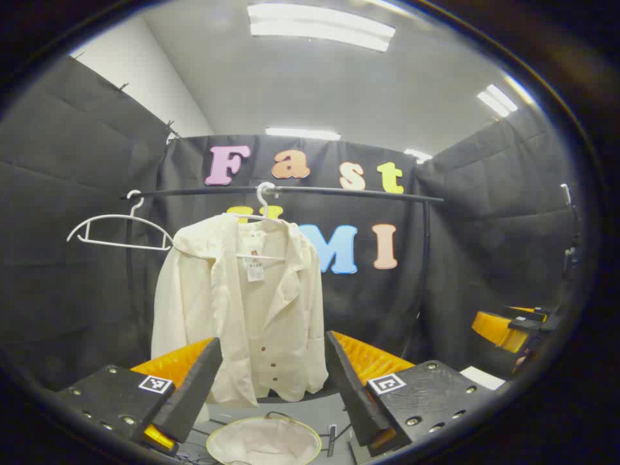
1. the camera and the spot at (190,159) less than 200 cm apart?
yes
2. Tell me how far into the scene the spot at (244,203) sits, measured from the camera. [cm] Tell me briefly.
Roughly 117.3 cm from the viewpoint.
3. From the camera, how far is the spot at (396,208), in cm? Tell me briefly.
About 108.3 cm from the camera.
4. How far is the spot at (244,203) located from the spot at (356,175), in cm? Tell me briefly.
Around 70.0 cm.
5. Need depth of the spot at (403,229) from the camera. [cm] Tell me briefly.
Close to 105.2 cm.
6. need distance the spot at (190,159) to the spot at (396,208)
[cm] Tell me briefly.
Looks like 136.7 cm.
